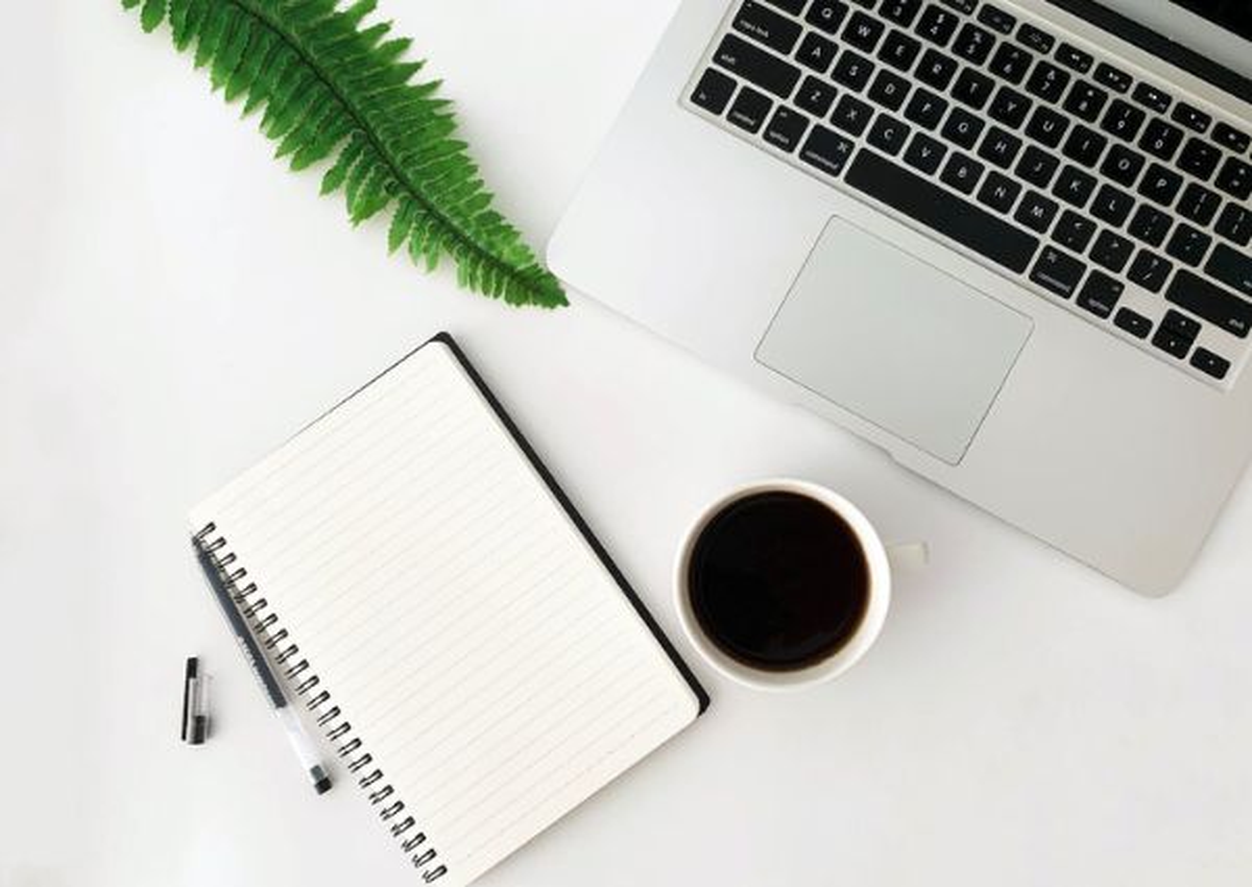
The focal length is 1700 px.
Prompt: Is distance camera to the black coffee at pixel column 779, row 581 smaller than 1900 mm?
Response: Yes.

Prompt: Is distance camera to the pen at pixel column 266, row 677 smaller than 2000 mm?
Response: Yes.

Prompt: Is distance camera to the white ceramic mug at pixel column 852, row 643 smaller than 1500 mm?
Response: Yes.

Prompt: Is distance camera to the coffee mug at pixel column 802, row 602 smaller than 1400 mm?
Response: Yes.

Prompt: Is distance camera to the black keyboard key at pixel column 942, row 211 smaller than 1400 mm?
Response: Yes.

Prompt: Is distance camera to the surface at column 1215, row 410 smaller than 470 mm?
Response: No.

